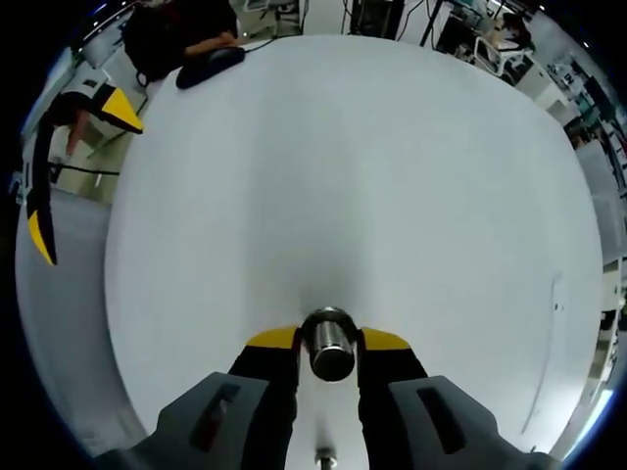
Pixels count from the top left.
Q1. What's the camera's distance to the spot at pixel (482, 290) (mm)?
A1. roughly 143 mm

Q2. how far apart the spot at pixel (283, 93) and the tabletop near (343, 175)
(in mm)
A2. roughly 124 mm

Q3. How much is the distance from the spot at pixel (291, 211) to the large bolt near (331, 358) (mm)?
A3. roughly 109 mm

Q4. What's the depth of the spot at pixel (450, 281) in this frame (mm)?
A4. roughly 145 mm

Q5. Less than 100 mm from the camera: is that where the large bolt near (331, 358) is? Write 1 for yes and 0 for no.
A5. 1

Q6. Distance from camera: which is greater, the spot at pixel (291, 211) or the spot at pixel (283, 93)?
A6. the spot at pixel (283, 93)

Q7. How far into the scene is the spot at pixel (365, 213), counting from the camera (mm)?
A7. roughly 155 mm

